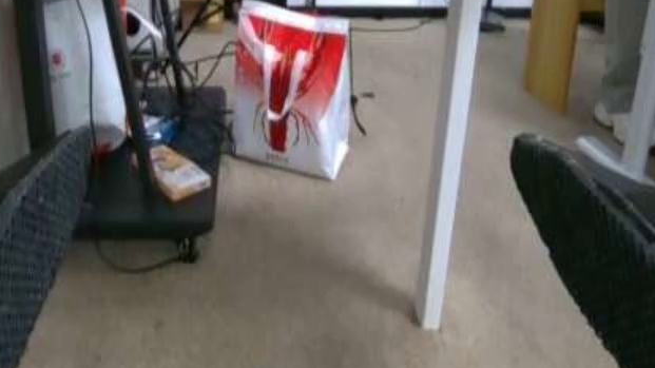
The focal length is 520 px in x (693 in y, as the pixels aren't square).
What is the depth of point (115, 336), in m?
0.853
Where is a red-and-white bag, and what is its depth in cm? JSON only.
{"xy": [293, 86], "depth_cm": 127.0}
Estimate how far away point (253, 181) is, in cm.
130.3
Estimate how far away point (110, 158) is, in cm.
119.9
